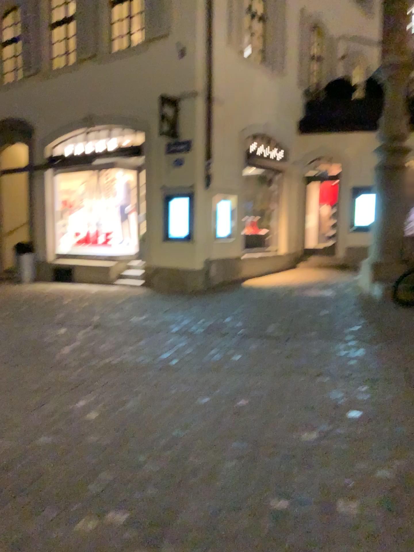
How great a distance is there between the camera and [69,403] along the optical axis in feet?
11.4

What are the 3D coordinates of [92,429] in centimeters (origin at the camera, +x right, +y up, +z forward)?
(-74, -104, 300)

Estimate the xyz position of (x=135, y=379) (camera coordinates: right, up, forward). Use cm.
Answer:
(-63, -98, 410)

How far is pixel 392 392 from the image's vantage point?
3.67 meters

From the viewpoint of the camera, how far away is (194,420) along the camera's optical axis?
10.3 ft

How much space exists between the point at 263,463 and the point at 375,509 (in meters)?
0.63

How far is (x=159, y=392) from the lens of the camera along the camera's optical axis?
373cm

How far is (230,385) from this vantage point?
3.90 metres

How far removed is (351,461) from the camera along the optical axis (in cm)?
257

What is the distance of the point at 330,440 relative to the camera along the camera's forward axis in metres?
2.83

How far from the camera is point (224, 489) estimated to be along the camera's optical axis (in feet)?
7.50

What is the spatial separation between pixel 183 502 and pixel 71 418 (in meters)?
1.30

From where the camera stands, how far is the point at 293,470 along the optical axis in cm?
247

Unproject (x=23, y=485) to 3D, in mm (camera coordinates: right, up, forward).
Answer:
(-929, -1096, 2336)

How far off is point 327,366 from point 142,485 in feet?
8.46
